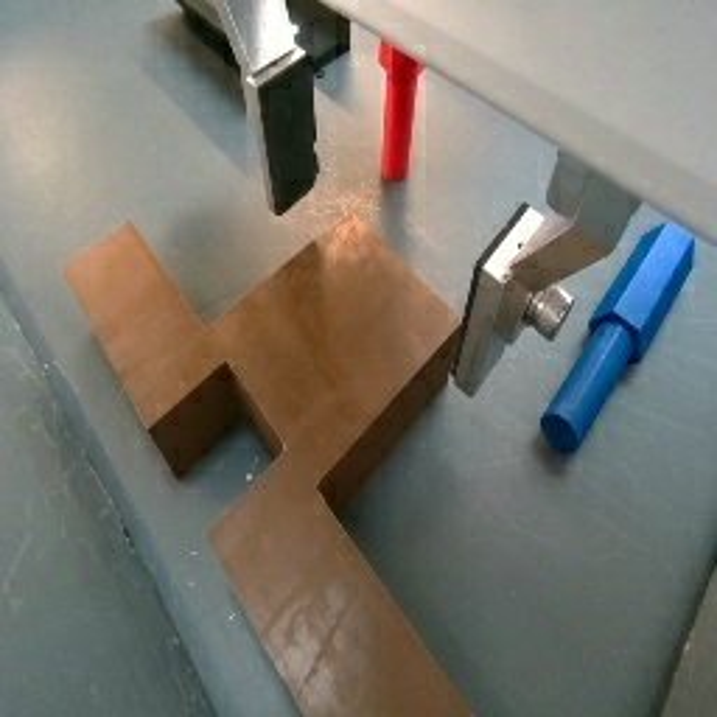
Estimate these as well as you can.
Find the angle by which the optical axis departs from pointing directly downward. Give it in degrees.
35
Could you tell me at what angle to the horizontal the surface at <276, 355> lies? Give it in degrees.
0
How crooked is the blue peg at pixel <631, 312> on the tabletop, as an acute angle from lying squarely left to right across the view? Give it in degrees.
46
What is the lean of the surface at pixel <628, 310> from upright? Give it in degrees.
88
